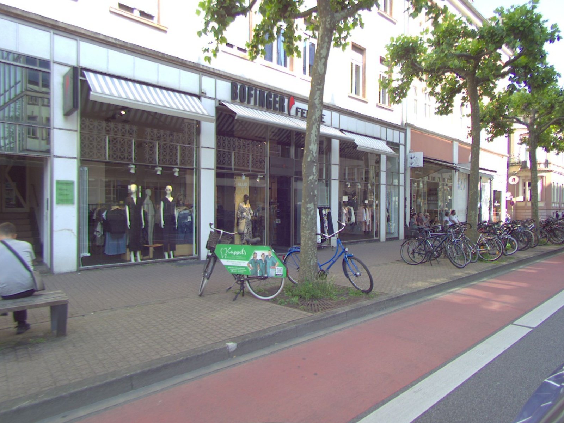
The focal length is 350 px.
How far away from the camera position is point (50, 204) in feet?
24.1

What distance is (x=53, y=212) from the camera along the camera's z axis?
24.3ft

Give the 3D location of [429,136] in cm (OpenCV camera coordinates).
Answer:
(811, -398, 1933)

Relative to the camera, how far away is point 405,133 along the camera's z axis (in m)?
17.1

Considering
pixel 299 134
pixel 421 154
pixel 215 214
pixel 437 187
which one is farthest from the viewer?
pixel 437 187

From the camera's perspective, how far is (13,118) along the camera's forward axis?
6.92m

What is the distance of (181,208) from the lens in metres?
12.6

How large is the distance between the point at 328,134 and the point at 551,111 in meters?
13.1

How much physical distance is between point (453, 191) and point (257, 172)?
15207mm

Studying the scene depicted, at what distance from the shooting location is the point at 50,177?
7340mm

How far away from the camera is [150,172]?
756 inches

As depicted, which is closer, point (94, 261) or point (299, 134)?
point (94, 261)

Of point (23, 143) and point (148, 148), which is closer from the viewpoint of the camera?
point (23, 143)

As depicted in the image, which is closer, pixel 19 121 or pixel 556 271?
pixel 19 121

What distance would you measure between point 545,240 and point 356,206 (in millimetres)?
8322

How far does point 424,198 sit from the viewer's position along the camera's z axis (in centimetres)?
2308

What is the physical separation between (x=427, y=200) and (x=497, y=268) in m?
14.6

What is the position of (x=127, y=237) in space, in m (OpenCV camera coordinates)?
(-3.99, 0.64, 8.96)

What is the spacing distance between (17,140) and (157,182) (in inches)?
500

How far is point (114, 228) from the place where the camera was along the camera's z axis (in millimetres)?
8986

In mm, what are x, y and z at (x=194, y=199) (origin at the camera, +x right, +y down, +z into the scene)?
(-2489, -329, 9835)

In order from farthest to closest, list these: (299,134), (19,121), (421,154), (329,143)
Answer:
(421,154) > (299,134) > (329,143) > (19,121)

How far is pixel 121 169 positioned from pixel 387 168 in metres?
13.6
